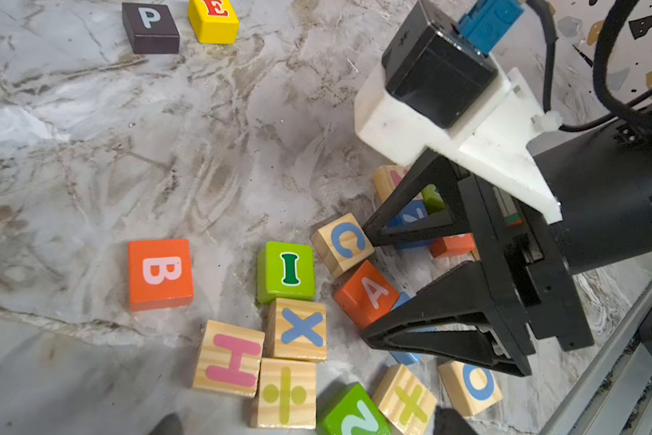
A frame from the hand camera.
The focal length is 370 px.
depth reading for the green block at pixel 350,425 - 18.6 cm
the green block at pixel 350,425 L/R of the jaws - Right
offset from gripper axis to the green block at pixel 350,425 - 1.9 cm to the right / 8.2 cm down
